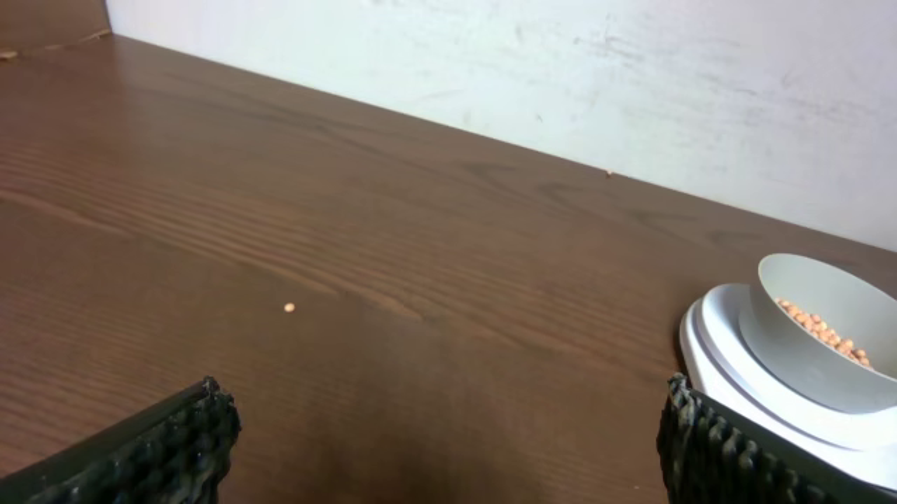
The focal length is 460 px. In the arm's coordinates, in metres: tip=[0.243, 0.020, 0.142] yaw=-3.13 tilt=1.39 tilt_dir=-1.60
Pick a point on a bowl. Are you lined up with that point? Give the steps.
Bowl: at (833, 380)
Going straight down, the gripper lands: below the picture
Offset right in the picture ≈ 0.249 m
Offset up in the picture ≈ 0.111 m
Picture right, in the arm's axes = (cos(yaw), sin(yaw)) = (cos(-3.13), sin(-3.13)) = (-1.000, -0.012)
Picture up, in the arm's axes = (-sin(yaw), cos(yaw)) = (0.012, -1.000)
Move = offset right · picture right + offset up · picture up = 0.249 · (-1.000, -0.012) + 0.111 · (0.012, -1.000) = (-0.248, -0.114) m
New position = tip + move = (0.243, 0.020) + (-0.248, -0.114) = (-0.005, -0.094) m
Distance to move = √((-0.248)² + (-0.114)²) = 0.273 m
Lined up (within 0.02 m)? 0.273 ≥ 0.02, so no
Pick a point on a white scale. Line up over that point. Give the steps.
White scale: at (851, 440)
Going straight down, the gripper lands: below the picture
Offset right in the picture ≈ 0.280 m
Offset up in the picture ≈ 0.098 m
Picture right, in the arm's axes = (cos(yaw), sin(yaw)) = (cos(-3.13), sin(-3.13)) = (-1.000, -0.012)
Picture up, in the arm's axes = (-sin(yaw), cos(yaw)) = (0.012, -1.000)
Move = offset right · picture right + offset up · picture up = 0.280 · (-1.000, -0.012) + 0.098 · (0.012, -1.000) = (-0.279, -0.101) m
New position = tip + move = (0.243, 0.020) + (-0.279, -0.101) = (-0.036, -0.081) m
Distance to move = √((-0.279)² + (-0.101)²) = 0.297 m
Lined up already (within 0.02 m)? 0.297 ≥ 0.02, so no
